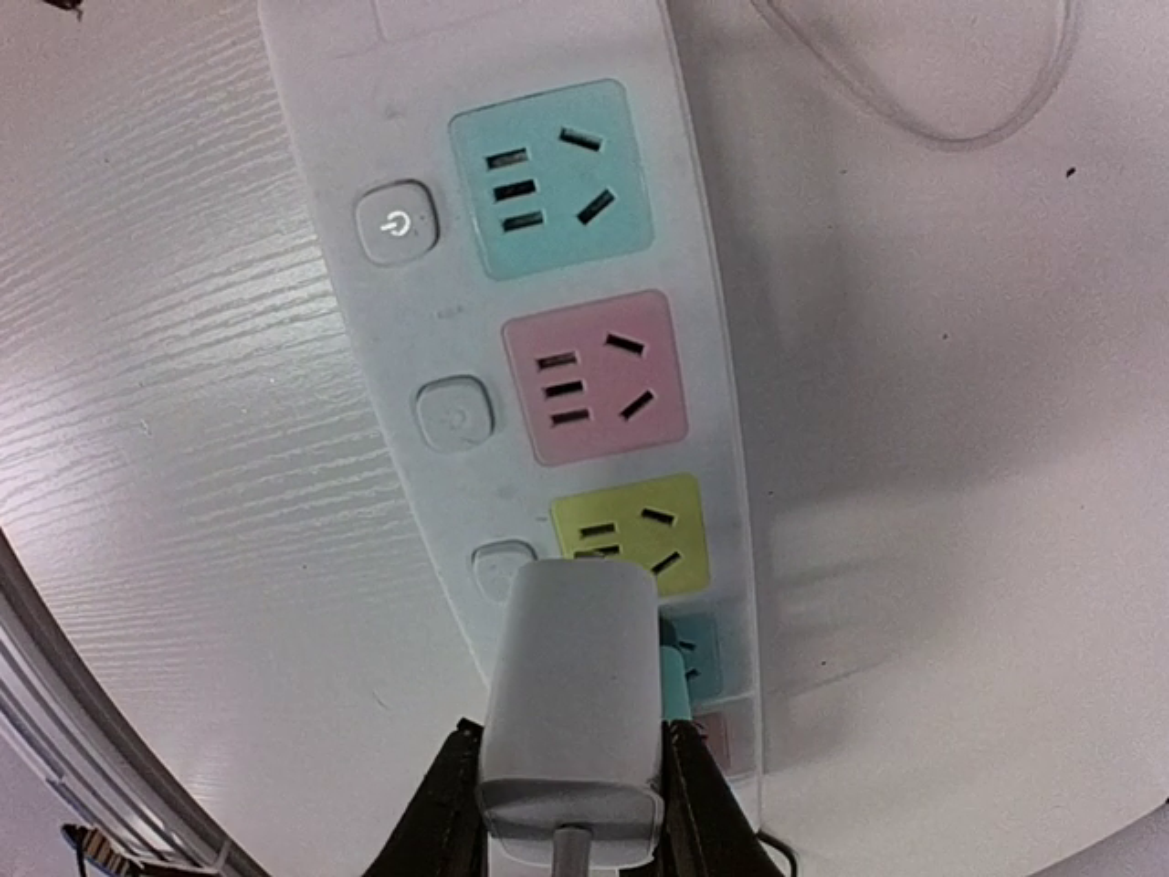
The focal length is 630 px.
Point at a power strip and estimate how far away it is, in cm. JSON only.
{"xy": [497, 156], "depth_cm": 11.0}
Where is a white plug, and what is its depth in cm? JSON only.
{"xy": [570, 762], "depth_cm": 7.6}
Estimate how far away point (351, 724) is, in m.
0.218
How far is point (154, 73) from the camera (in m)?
0.121
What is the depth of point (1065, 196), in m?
0.135
